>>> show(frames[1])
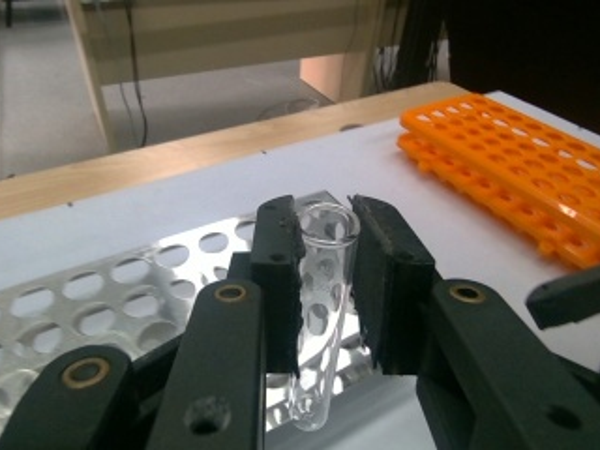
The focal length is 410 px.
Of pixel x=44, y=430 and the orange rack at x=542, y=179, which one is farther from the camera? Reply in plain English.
Measured from the camera, the farther of the orange rack at x=542, y=179 and pixel x=44, y=430 is the orange rack at x=542, y=179.
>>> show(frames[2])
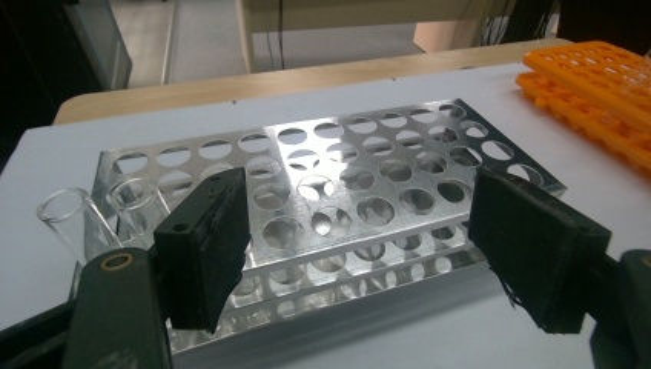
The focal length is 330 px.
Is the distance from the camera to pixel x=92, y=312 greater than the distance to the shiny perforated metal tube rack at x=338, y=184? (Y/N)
N.
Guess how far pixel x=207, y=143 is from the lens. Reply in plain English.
From the look of it, pixel x=207, y=143 is 201 millimetres from the camera.
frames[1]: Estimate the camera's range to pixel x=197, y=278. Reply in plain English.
The distance from the camera to pixel x=197, y=278 is 207 millimetres.
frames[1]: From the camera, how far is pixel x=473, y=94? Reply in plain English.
Pixel x=473, y=94 lies at roughly 478 millimetres from the camera.
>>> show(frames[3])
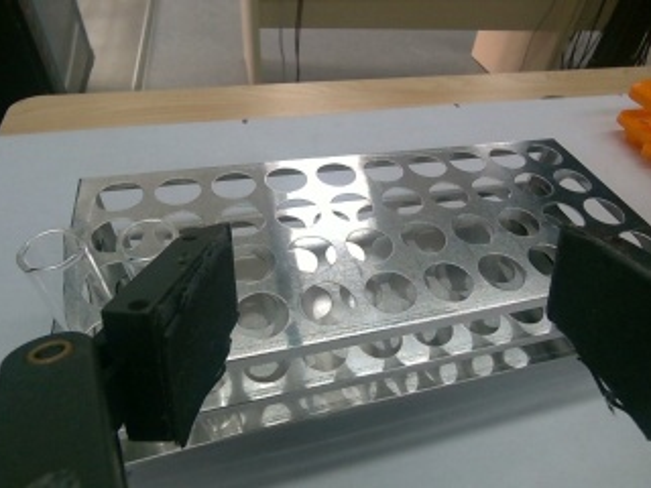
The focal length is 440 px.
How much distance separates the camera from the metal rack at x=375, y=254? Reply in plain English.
The distance between the camera and the metal rack at x=375, y=254 comes out to 170 millimetres.
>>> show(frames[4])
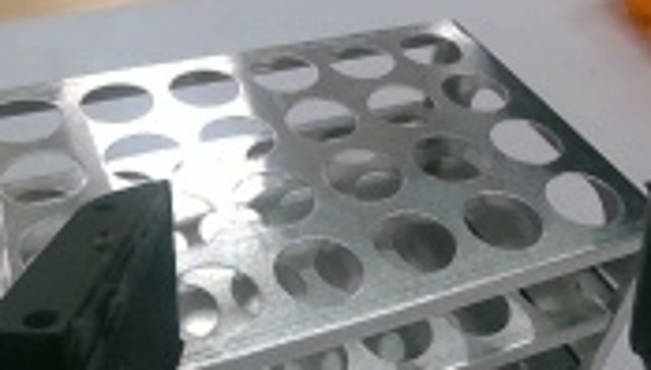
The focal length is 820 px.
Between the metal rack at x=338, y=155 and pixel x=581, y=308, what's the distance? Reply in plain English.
The metal rack at x=338, y=155 and pixel x=581, y=308 sit about 75 millimetres from each other.
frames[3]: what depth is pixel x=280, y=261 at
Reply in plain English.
Pixel x=280, y=261 is at a depth of 165 millimetres.
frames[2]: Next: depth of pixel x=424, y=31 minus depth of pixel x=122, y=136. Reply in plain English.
The offset in depth of pixel x=424, y=31 relative to pixel x=122, y=136 is 1711 millimetres.
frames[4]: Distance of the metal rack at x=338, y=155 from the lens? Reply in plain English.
The depth of the metal rack at x=338, y=155 is 198 millimetres.
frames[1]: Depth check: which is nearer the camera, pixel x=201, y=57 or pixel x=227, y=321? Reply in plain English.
Between pixel x=201, y=57 and pixel x=227, y=321, the lens is nearest to pixel x=227, y=321.
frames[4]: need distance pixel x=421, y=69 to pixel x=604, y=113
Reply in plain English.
The Euclidean distance from pixel x=421, y=69 to pixel x=604, y=113 measures 158 millimetres.
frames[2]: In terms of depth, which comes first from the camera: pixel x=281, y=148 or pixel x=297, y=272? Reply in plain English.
Pixel x=281, y=148 and pixel x=297, y=272 differ in depth, and the closer of them is pixel x=297, y=272.
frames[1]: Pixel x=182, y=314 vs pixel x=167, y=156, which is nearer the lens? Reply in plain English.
Of pixel x=182, y=314 and pixel x=167, y=156, the lower depth value goes to pixel x=182, y=314.
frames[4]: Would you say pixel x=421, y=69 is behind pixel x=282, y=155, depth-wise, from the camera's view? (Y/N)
Y.
